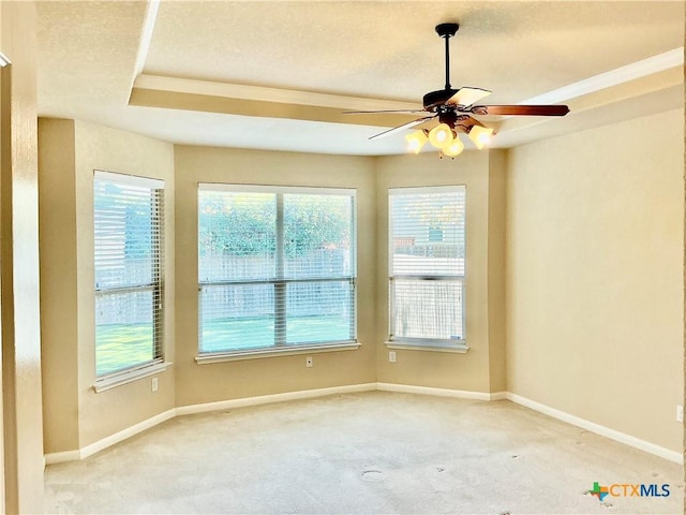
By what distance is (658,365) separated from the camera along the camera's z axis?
3908 mm

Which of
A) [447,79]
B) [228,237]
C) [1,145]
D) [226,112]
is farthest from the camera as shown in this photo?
[228,237]

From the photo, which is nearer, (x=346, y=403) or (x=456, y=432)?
(x=456, y=432)

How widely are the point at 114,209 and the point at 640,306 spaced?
4.26m

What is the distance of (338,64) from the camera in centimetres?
333

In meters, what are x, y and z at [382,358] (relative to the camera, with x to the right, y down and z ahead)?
(0.43, 1.12, 5.76)

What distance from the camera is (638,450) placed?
13.2 ft

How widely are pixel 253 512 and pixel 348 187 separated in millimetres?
3412

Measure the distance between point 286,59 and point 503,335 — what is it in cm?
359

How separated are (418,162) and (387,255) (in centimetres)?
105

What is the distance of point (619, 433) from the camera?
4.21m

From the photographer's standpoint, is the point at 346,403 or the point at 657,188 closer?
the point at 657,188

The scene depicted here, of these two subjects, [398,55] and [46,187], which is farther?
[46,187]

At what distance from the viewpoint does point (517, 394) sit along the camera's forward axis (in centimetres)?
529

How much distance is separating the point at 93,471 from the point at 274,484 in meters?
1.34

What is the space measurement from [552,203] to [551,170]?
307 mm

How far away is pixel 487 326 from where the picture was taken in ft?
17.5

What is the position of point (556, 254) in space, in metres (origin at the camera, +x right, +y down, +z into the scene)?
(1.96, -0.02, 4.80)

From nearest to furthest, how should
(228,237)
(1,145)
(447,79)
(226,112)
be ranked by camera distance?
1. (1,145)
2. (447,79)
3. (226,112)
4. (228,237)

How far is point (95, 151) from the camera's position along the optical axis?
407cm

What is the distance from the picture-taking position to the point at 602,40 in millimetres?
2941

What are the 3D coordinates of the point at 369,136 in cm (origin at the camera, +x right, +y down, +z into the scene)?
(23, -106, 458)

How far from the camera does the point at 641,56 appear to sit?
3199mm
